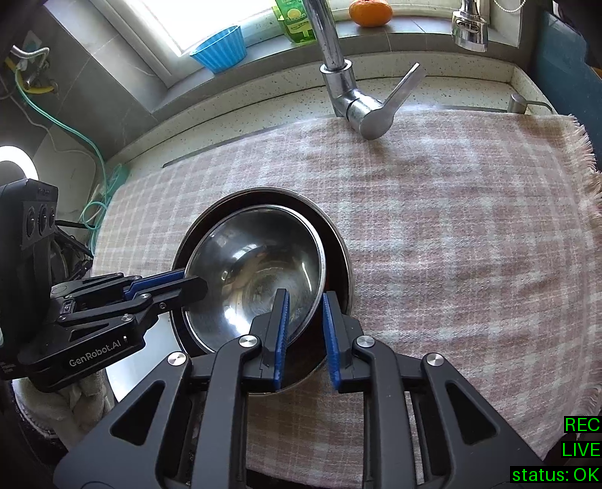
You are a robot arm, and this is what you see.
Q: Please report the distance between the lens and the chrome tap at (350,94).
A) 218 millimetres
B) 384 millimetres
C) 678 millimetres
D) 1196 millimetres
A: A) 218 millimetres
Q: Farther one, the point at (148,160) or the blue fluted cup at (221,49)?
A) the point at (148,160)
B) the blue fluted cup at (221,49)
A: A) the point at (148,160)
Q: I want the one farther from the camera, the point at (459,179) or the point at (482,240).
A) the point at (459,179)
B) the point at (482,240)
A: A) the point at (459,179)
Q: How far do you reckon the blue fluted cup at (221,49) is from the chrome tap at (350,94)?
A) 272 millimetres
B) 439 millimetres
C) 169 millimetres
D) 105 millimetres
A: A) 272 millimetres
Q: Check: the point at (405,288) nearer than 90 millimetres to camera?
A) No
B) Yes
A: A) No
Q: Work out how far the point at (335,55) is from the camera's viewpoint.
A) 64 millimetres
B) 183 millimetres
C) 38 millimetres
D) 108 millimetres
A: B) 183 millimetres
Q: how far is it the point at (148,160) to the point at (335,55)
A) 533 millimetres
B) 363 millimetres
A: A) 533 millimetres
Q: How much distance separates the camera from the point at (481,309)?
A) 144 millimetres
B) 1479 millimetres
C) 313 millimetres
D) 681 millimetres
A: A) 144 millimetres
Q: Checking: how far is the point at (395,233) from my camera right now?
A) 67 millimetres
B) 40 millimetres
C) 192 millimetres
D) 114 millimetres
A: C) 192 millimetres
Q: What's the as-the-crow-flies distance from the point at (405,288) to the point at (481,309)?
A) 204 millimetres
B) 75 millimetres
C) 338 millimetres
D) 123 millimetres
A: B) 75 millimetres
